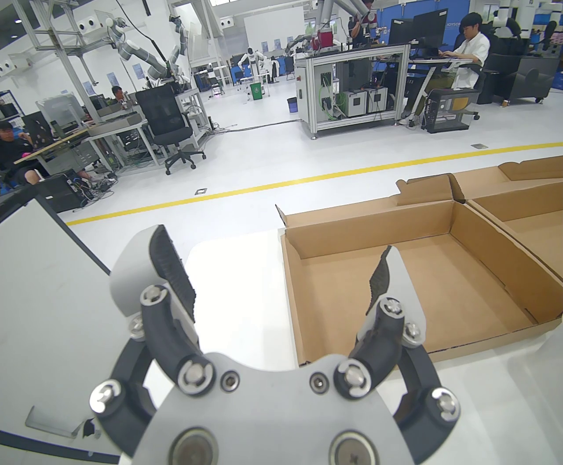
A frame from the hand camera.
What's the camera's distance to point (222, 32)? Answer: 5193 millimetres from the camera.
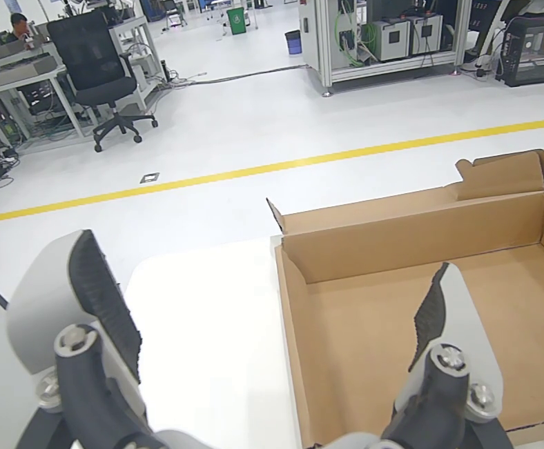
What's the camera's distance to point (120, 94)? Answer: 2820 millimetres from the camera.
